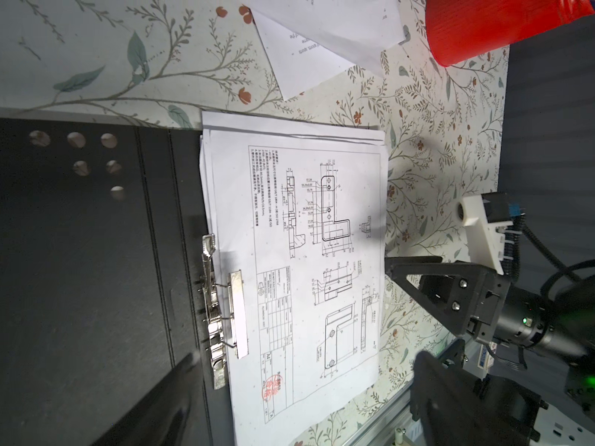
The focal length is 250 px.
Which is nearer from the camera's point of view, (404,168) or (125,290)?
(125,290)

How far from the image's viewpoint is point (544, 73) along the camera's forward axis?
0.52 metres

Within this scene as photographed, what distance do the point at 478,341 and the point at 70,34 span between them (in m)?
0.38

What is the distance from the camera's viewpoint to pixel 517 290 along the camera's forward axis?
0.819 feet

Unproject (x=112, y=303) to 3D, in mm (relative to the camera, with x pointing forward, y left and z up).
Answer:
(169, 121, -50)

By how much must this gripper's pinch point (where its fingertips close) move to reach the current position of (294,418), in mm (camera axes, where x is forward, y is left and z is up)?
(182, 6, -150)

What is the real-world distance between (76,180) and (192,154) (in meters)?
0.07

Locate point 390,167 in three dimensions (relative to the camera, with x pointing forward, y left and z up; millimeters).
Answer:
(329, -125, 69)

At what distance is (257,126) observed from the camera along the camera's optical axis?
21.4cm

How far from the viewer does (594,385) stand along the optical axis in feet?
0.73

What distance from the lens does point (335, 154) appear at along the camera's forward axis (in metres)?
0.26

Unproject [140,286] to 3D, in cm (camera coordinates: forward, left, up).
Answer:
(17.7, 10.7, -4.1)

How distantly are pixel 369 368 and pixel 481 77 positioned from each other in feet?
1.70

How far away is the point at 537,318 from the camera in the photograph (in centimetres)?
23.6

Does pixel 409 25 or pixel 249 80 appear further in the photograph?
pixel 409 25

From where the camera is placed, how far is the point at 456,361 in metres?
0.52

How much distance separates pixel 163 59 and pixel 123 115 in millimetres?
45

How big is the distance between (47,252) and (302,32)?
0.808 feet

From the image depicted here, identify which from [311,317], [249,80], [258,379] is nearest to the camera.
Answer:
[249,80]

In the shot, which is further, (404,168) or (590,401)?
(404,168)

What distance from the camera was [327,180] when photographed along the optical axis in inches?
10.28

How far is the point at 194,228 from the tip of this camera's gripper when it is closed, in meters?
0.14

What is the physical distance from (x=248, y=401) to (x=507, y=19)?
474 millimetres

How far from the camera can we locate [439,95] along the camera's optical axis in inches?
14.80

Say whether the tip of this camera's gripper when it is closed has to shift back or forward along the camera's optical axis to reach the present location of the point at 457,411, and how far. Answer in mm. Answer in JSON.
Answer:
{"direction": "back", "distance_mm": 28}

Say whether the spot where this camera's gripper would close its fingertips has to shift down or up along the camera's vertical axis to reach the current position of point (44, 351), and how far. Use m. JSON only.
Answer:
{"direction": "down", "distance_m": 0.019}

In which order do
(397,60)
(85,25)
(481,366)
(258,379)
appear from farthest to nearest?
(481,366) > (397,60) > (258,379) > (85,25)
